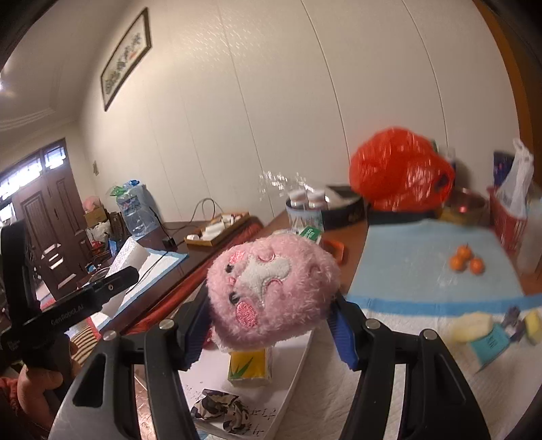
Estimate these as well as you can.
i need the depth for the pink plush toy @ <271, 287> roughly 9.2 cm
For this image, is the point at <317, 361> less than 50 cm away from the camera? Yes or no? yes
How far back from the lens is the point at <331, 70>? roughly 56.8 cm
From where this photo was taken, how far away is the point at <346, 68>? roughly 53.7 cm
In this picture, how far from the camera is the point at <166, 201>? roughly 143.3 cm
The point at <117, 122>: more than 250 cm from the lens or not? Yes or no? no
